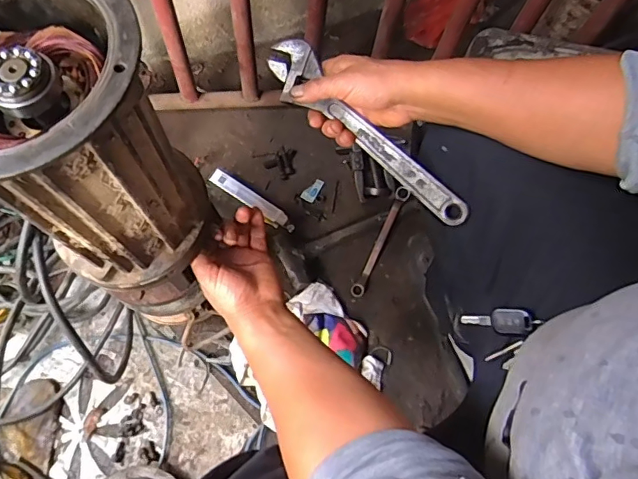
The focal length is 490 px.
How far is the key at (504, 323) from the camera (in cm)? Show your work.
Edge pixels: (457, 320), (541, 323)
Actual span parallel to the image plane ~ 8.9 cm
Span in the image = sqrt((541 - 457)**2 + (323 - 320)**2) = 84 px
Distance from the camera = focal length * actual span / span in the image = 490 * 8.9 / 84 = 51.9 cm
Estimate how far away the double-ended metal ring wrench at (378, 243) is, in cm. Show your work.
Edge pixels: (405, 189), (354, 298)
Actual span parallel to the image plane ~ 21.7 cm
Span in the image = sqrt((405 - 354)**2 + (298 - 189)**2) = 120 px
Distance from the camera = focal length * actual span / span in the image = 490 * 21.7 / 120 = 88.6 cm
